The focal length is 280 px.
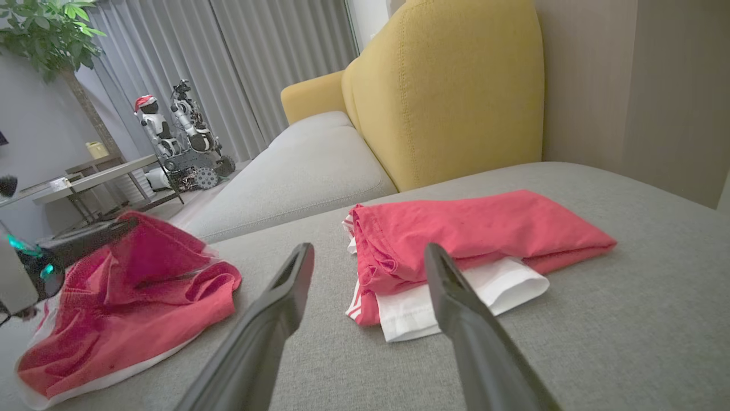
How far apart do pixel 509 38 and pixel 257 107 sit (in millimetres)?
3532

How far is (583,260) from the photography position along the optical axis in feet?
0.79

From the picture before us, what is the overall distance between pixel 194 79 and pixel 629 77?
3998 millimetres

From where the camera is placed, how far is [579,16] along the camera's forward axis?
447mm

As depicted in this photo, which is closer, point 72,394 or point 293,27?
point 72,394

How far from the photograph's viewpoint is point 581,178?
0.38m

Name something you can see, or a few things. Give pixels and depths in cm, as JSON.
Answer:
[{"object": "crumpled garment", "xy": [130, 296], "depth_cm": 30.0}]

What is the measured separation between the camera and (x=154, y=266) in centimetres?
32.1

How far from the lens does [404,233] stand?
0.904 feet

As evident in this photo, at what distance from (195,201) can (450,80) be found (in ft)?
8.12

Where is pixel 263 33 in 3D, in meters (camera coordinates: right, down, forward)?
(-1.156, -2.200, 3.113)

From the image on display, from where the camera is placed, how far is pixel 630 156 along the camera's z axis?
1.475 ft

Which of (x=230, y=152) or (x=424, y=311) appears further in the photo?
(x=230, y=152)

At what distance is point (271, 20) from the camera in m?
3.07

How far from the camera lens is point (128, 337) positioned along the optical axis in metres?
0.25

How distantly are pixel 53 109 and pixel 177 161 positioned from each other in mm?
1107

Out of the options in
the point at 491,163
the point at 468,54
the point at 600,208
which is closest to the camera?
the point at 600,208

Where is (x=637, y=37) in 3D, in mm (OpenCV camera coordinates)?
(385, -273, 375)
